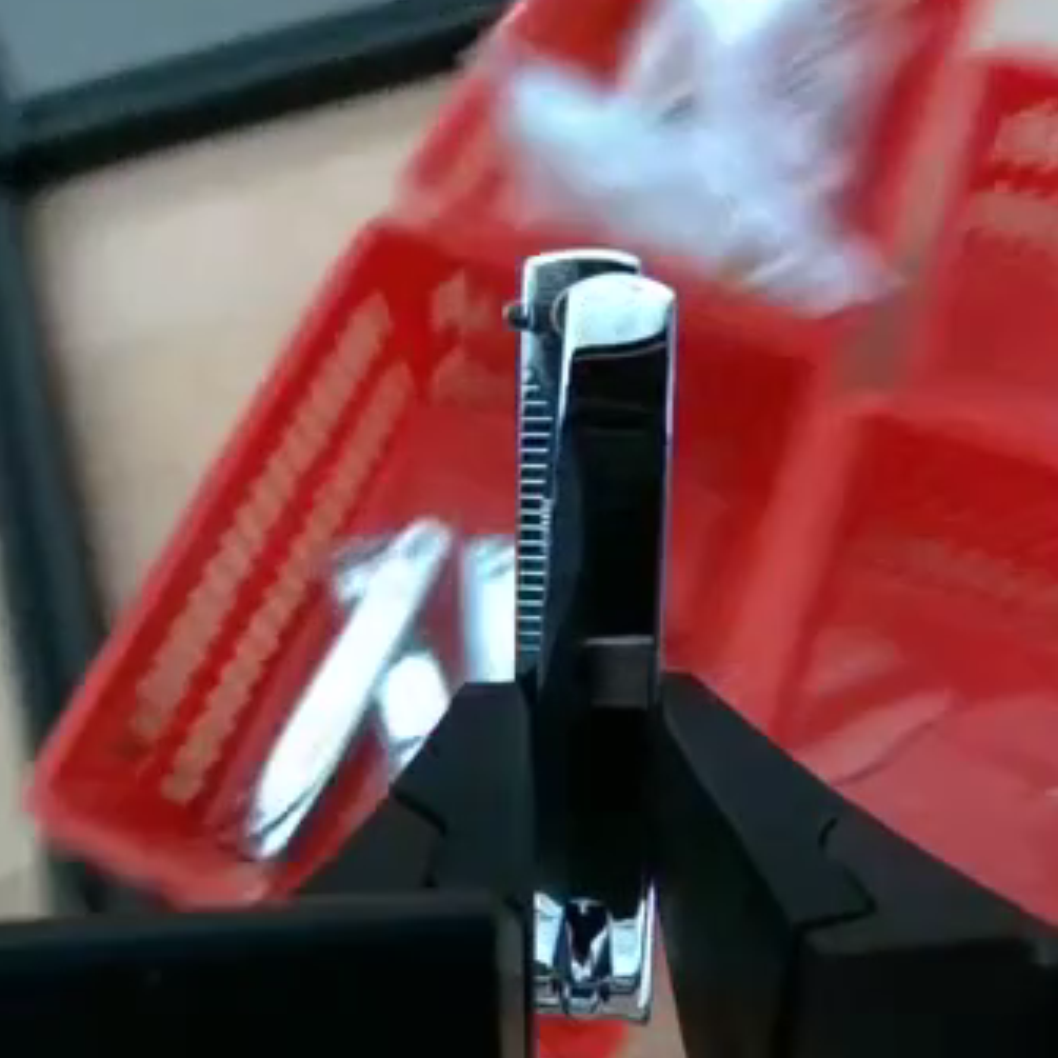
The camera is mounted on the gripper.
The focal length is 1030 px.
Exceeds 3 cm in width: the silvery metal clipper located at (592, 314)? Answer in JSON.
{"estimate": false}
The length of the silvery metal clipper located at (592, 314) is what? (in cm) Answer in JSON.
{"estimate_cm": 6.8}
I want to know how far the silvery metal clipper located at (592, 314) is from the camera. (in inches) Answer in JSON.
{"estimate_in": 3.3}
